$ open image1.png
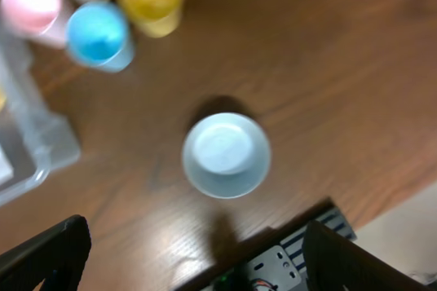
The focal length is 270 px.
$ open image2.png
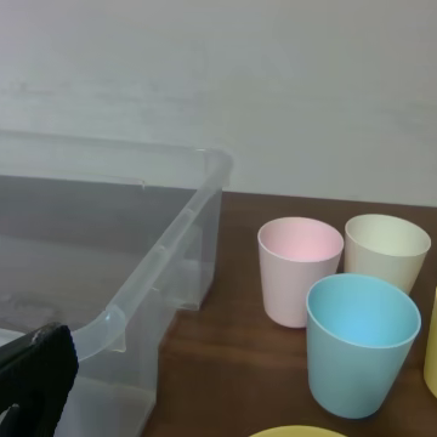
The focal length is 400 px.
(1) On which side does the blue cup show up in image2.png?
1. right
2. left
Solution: 1
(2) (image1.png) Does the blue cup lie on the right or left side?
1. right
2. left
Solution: 2
